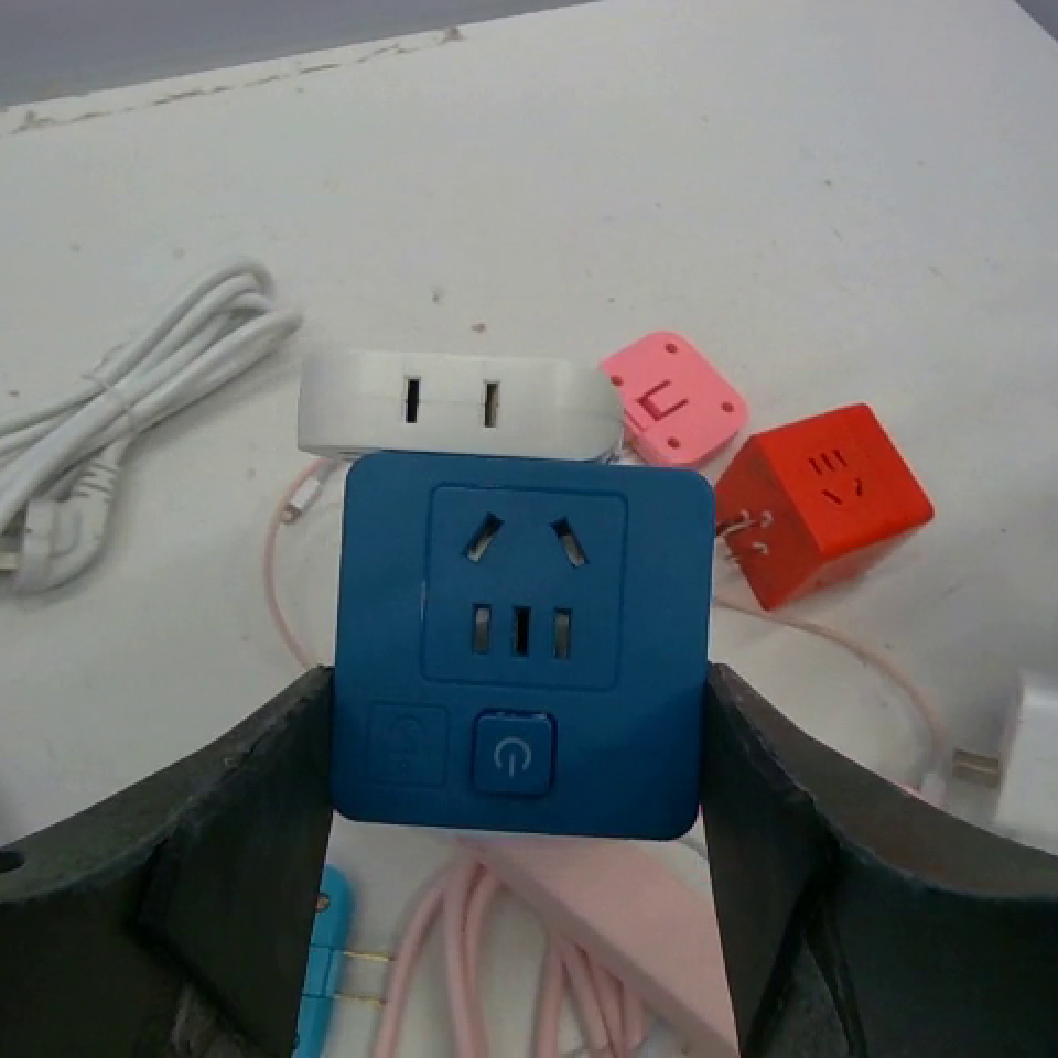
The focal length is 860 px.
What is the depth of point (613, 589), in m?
0.133
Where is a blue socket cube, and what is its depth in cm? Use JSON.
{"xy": [525, 596], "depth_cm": 13.3}
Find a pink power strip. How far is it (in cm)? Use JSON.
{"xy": [605, 893], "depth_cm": 24.6}
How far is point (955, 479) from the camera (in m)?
0.428
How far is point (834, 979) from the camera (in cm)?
7.7
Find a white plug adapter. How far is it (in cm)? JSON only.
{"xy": [364, 402], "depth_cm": 13.8}
